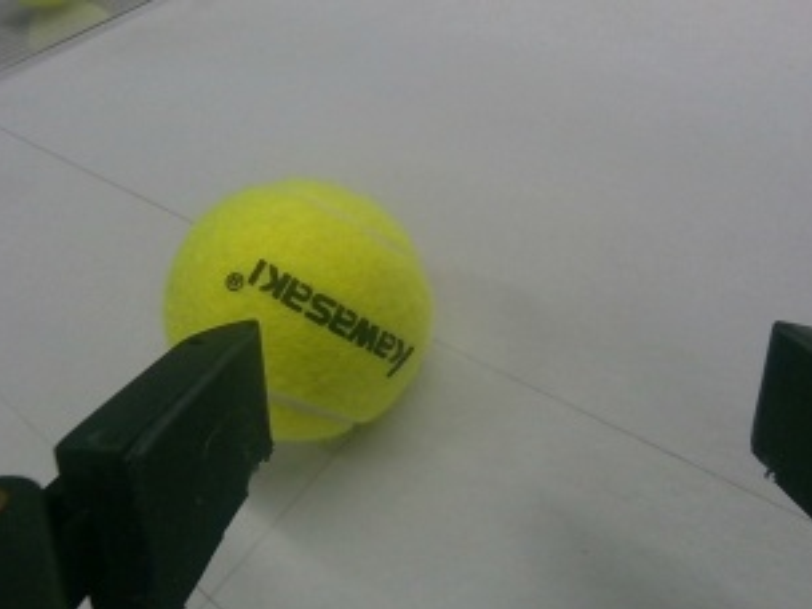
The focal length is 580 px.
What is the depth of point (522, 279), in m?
0.198
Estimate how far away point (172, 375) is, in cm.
7.6
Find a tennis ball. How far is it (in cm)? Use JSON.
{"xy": [297, 260], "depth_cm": 12.5}
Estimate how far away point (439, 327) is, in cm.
18.8
